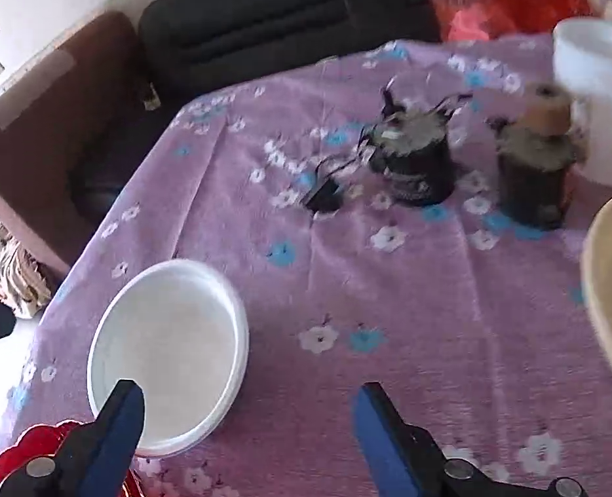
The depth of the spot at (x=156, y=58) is 52 in.
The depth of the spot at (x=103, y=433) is 3 in.
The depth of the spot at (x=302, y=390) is 9 in.
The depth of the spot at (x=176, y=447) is 8 in.
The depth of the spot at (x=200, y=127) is 20 in.
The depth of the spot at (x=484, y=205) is 11 in.
